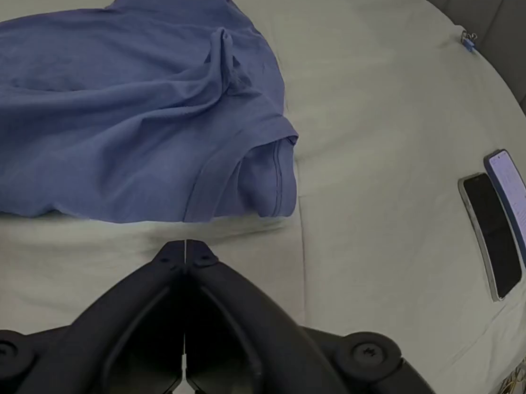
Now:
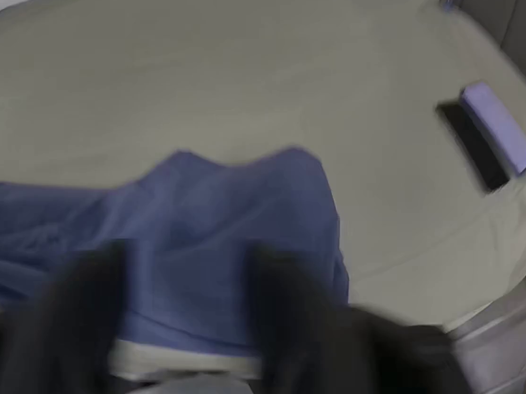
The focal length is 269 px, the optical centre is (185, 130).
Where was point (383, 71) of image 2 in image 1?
[403, 121]
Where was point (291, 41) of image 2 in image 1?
[287, 62]
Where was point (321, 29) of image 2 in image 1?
[326, 50]
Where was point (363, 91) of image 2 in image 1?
[379, 152]
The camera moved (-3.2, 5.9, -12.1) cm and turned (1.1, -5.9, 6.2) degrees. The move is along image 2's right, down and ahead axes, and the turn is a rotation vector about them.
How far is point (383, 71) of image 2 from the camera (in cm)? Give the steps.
Same point in image 1: (403, 121)
Lens distortion: too large to triangulate
Estimated depth: about 35.2 cm
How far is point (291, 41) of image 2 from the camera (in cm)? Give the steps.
Same point in image 1: (287, 62)
Lens distortion: too large to triangulate
Estimated depth: about 43.8 cm
